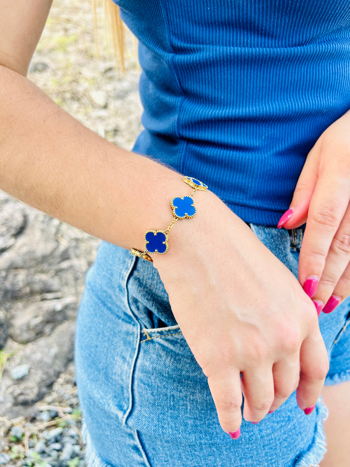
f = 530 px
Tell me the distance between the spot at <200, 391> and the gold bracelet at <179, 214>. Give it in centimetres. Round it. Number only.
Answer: 15
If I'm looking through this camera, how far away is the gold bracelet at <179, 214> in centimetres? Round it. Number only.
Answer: 33
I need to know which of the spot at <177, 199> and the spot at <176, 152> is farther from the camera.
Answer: spot at <176, 152>
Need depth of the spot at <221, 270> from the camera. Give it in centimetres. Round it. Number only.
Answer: 32
